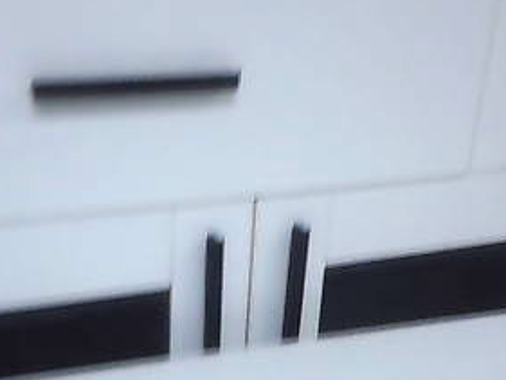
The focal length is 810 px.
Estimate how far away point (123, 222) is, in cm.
61.6
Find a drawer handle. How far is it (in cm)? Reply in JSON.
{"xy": [189, 81], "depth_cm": 57.2}
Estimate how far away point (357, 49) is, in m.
0.625
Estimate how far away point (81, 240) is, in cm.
61.1
